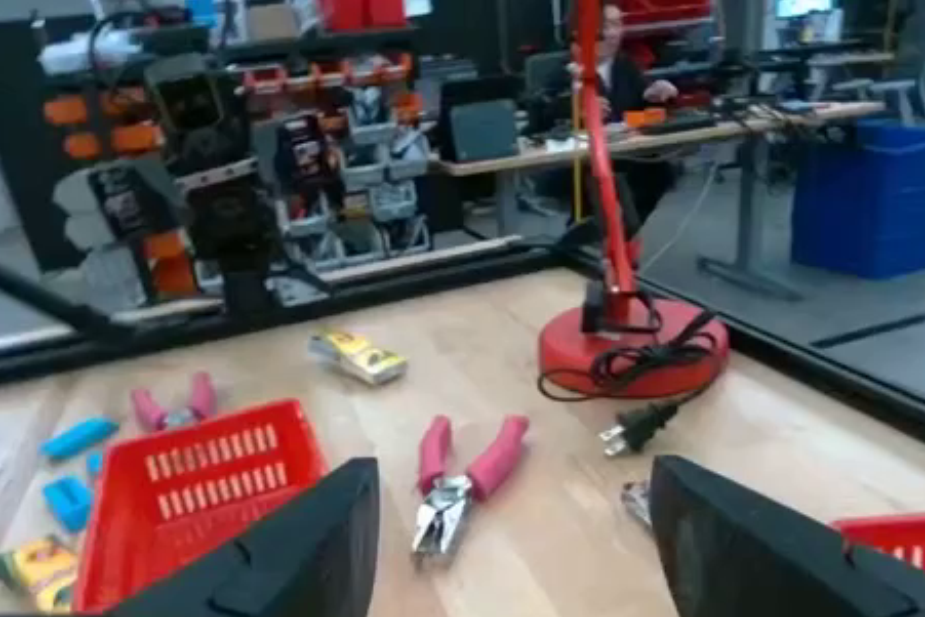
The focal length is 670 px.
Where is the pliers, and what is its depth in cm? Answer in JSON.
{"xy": [454, 490], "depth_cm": 36.7}
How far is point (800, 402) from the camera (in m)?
0.443
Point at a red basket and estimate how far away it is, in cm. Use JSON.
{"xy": [197, 478], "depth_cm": 37.4}
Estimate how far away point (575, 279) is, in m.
0.714
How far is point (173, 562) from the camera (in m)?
0.343
